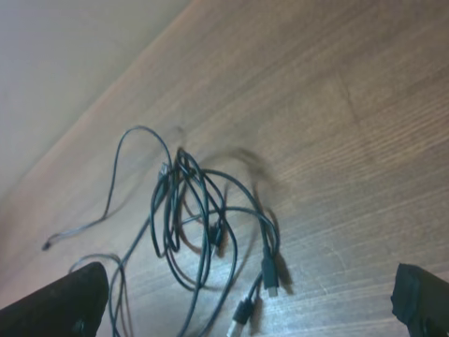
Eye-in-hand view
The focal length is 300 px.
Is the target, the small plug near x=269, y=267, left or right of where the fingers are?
Right
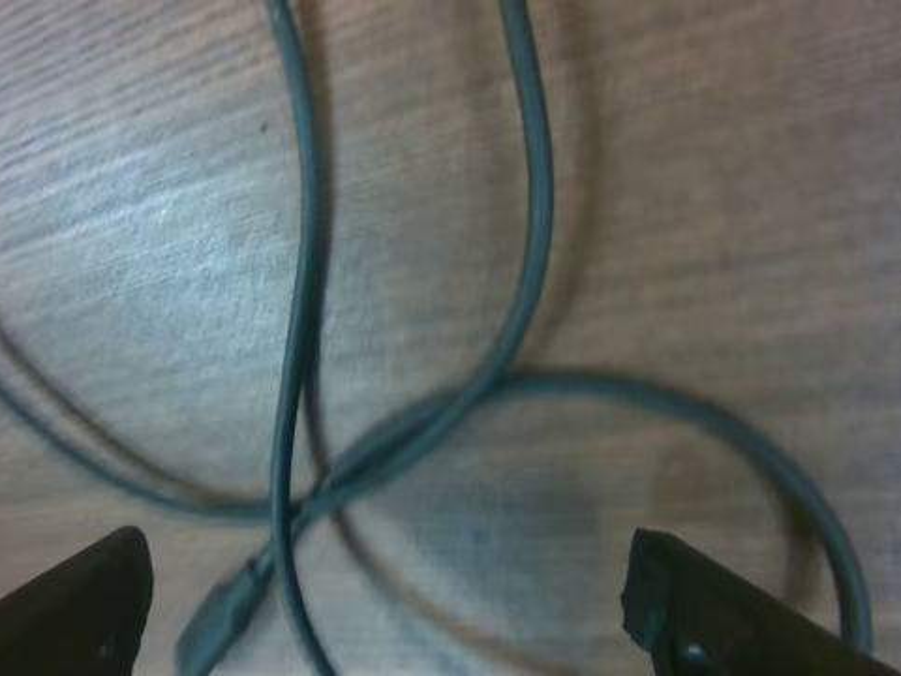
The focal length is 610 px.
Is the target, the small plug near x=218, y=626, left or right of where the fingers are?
Left
